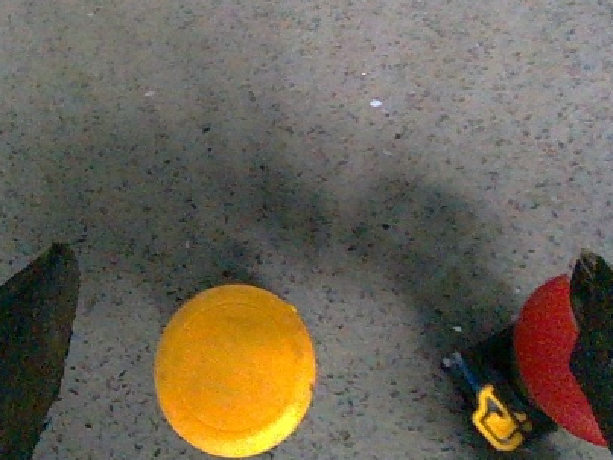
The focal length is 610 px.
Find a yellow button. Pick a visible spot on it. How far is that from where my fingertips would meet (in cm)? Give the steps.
Where the fingertips would meet: pixel (317, 268), depth ≈ 10.2 cm
Yellow button: pixel (236, 355), depth ≈ 13.7 cm
Ahead = object depth - fingertip depth = 13.7 - 10.2 = 3.5 cm
Right of the fingertips ≈ -1.5 cm
Down from the fingertips ≈ 2.7 cm
Distance = √(ahead² + right² + down²) = √(3.5² + (-1.5)² + 2.7²) = 4.7 cm
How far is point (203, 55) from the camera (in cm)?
27.6
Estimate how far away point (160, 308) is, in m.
0.218
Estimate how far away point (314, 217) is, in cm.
23.3
